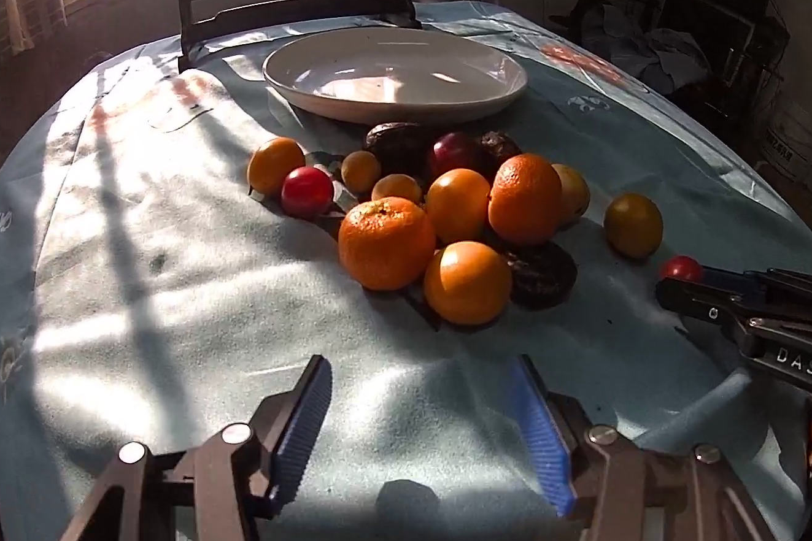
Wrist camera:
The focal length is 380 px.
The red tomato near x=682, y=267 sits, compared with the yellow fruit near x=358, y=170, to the right in the photo.
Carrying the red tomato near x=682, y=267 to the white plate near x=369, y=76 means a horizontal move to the left in the frame.
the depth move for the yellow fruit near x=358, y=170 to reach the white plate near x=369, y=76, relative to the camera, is farther
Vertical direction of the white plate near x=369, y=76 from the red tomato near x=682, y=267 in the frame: up
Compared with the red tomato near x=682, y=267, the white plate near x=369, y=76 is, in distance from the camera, farther.
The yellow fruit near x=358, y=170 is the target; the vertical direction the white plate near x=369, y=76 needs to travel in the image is down.
